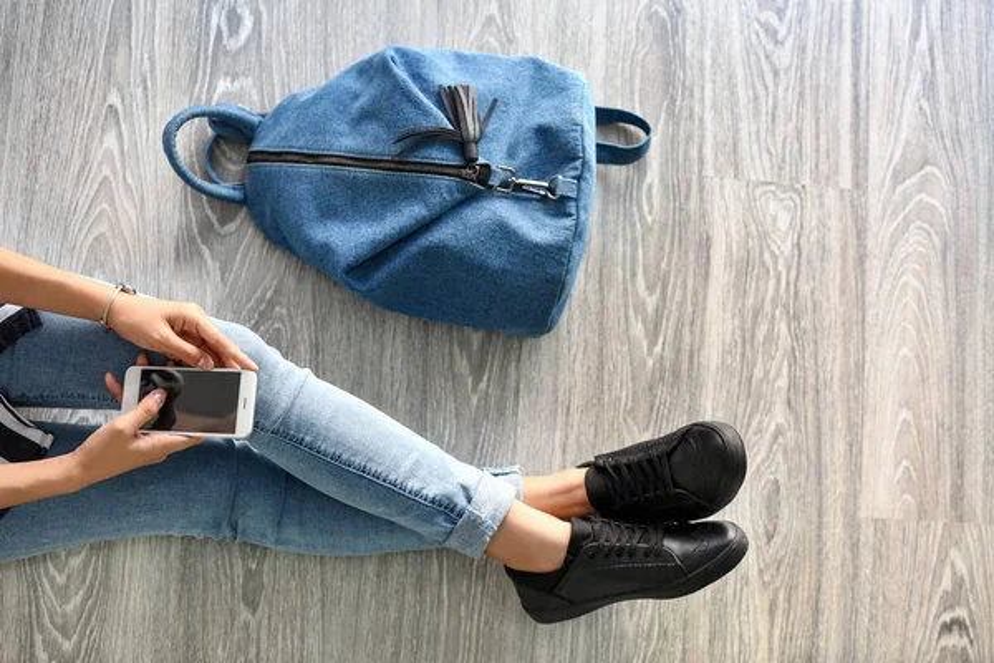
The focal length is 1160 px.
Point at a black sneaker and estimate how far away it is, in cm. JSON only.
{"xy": [630, 566], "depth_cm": 124.8}
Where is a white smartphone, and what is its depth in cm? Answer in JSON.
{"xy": [194, 400], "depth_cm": 114.1}
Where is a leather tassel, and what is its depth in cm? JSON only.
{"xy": [458, 120], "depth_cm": 125.7}
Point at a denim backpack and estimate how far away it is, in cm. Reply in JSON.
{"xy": [428, 181], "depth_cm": 125.5}
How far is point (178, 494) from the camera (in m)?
1.251
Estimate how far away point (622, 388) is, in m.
1.388
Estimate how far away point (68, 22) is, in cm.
137.4
